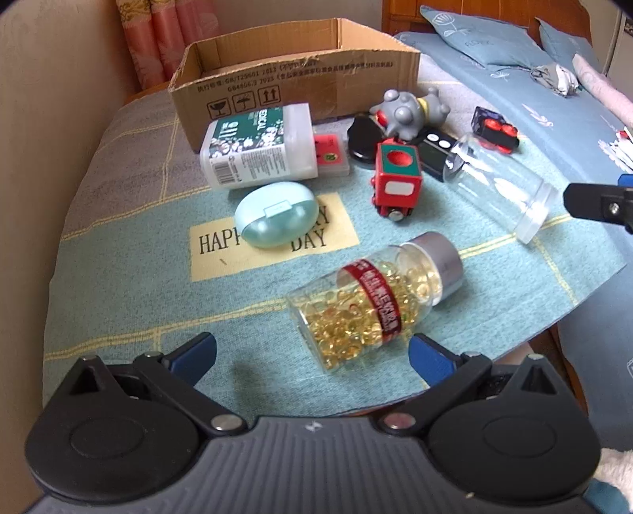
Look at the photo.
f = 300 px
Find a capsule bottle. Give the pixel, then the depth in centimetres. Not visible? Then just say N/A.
(376, 305), 13cm
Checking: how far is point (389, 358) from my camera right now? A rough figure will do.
about 16cm
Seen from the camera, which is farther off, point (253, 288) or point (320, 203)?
point (320, 203)
